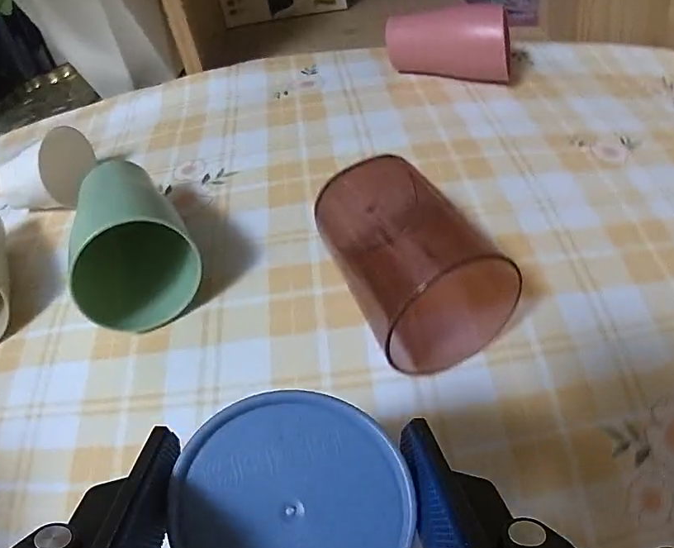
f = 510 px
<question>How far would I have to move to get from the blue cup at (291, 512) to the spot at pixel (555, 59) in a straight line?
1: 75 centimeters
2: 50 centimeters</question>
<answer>2</answer>
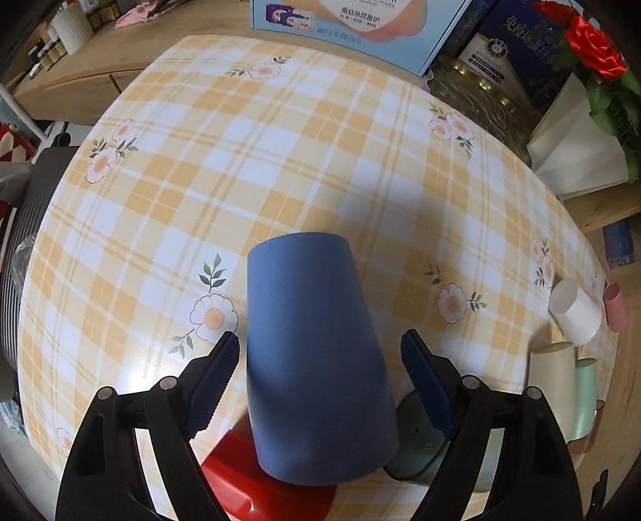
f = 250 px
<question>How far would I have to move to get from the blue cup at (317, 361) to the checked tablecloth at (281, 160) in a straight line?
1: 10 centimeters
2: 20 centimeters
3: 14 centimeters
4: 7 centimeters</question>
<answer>3</answer>
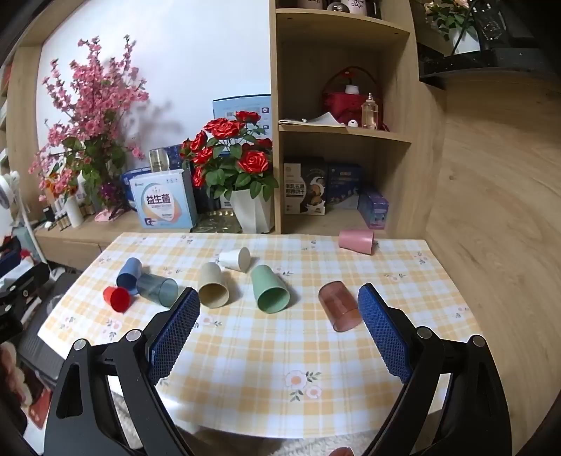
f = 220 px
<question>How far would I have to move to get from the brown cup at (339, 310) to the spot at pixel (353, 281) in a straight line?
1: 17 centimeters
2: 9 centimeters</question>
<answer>1</answer>
